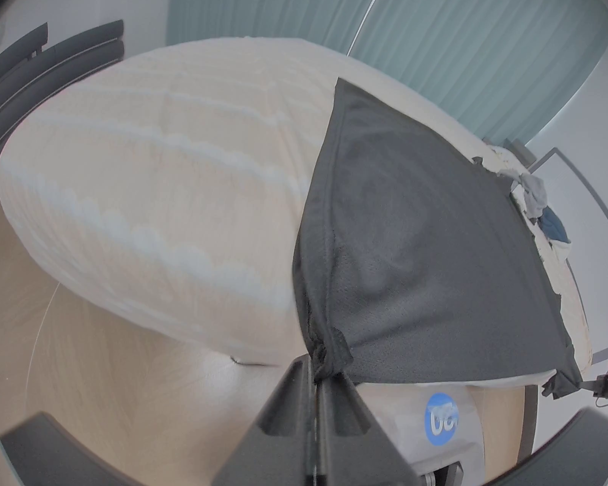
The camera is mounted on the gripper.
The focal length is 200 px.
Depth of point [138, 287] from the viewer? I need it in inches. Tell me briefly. The estimated depth of point [138, 287] from the camera is 4.1 inches.
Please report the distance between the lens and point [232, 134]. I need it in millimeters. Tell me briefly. Point [232, 134] sits 145 millimeters from the camera.
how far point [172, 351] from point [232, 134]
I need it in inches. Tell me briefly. The straight-line distance between point [172, 351] and point [232, 134] is 19.0 inches.
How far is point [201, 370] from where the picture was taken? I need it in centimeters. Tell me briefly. From where the picture was taken, point [201, 370] is about 37.0 centimeters away.
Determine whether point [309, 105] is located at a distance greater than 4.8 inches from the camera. Yes.
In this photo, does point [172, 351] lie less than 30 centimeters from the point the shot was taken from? No.
